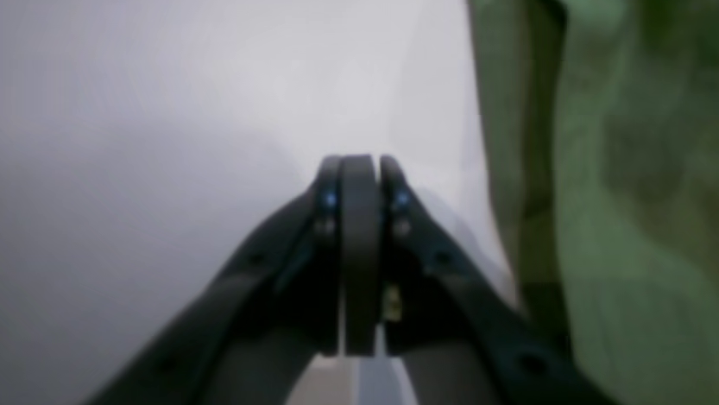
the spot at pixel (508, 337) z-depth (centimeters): 6.8
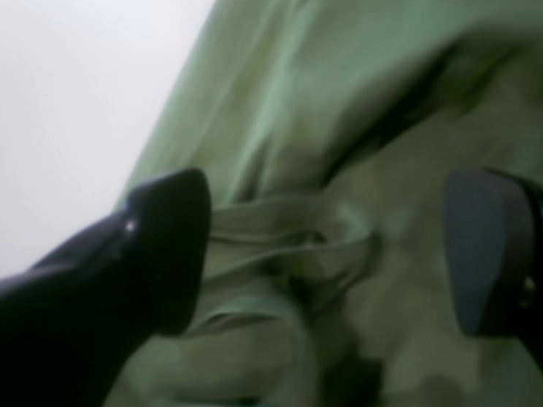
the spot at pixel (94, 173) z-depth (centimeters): 26.9
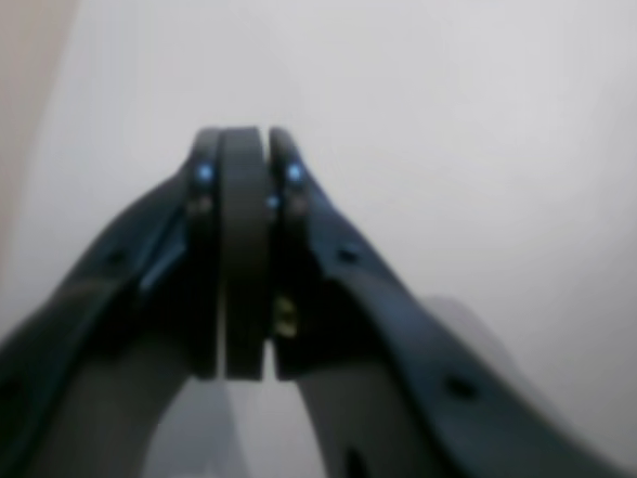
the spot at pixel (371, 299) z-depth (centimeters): 7.9
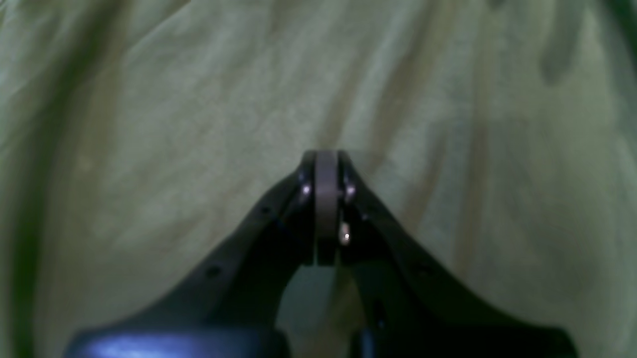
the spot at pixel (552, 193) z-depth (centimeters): 14.1
